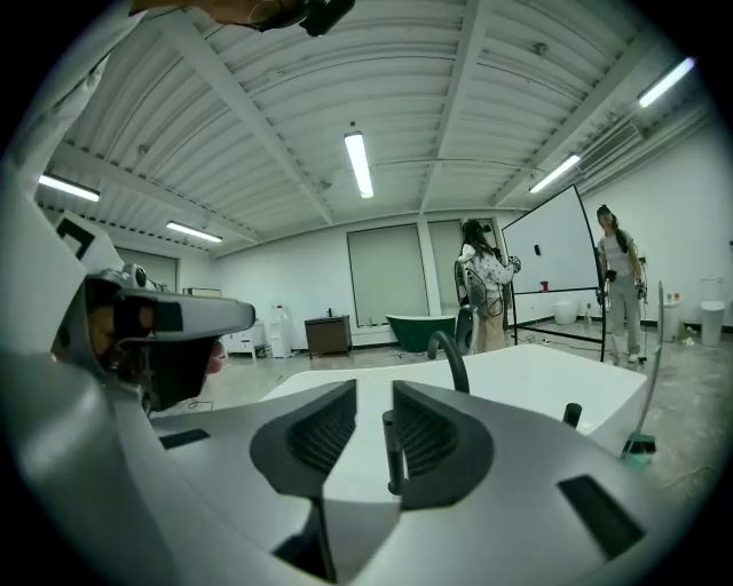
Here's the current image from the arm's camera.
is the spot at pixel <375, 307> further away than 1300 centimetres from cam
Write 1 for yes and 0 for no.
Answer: 0
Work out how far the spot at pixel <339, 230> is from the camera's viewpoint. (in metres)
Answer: 6.060 metres
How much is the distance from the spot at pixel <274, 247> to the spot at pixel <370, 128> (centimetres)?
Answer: 525.3 centimetres
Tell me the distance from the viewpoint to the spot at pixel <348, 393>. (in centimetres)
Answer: 9.5 centimetres
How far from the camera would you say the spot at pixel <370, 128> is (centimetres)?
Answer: 272.8 centimetres
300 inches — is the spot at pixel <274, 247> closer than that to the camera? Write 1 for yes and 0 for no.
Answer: 1
